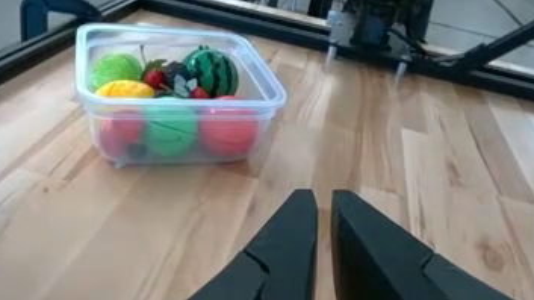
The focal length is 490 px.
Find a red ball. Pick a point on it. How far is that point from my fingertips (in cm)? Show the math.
Where the fingertips would meet: pixel (332, 216), depth ≈ 11.0 cm
Red ball: pixel (227, 132), depth ≈ 40.4 cm
Forward = object depth - fingertip depth = 40.4 - 11.0 = 29.4 cm
Right of the fingertips ≈ -5.9 cm
Down from the fingertips ≈ -1.7 cm
Straight-line distance = √(forward² + right² + down²) = √(29.4² + (-5.9)² + (-1.7)²) = 30.0 cm
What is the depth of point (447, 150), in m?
0.534
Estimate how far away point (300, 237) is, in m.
0.080
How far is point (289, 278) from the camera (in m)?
0.066
